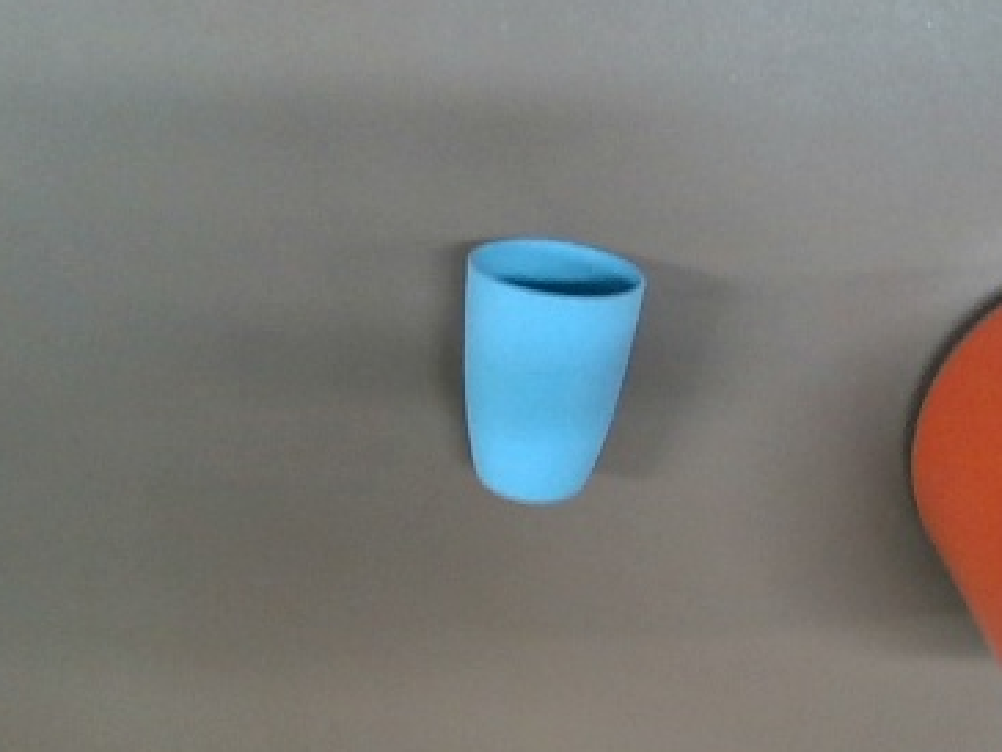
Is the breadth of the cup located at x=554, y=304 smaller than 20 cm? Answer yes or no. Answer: yes
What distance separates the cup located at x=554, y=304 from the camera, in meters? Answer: It's 0.431 m away.
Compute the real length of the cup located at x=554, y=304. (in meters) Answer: Maybe 0.122 m.
